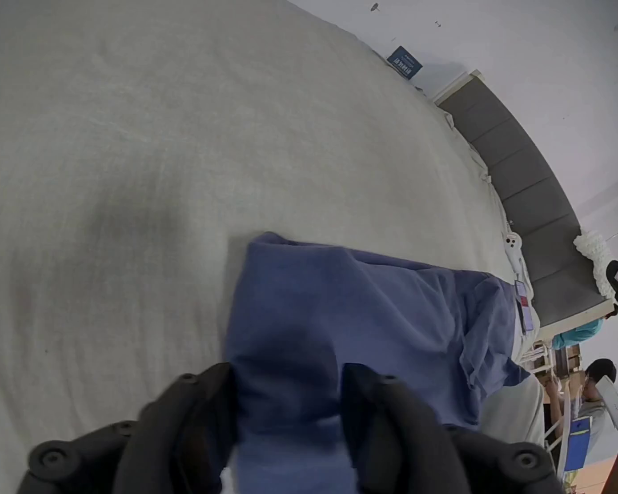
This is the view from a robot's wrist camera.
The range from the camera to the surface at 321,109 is twenty-five centimetres.
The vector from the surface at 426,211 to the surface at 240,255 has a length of twenty-eight centimetres.
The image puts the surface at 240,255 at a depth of thirteen centimetres.
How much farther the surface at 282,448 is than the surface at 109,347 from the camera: three centimetres.
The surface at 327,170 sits twenty-one centimetres from the camera.
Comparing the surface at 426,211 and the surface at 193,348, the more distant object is the surface at 426,211.
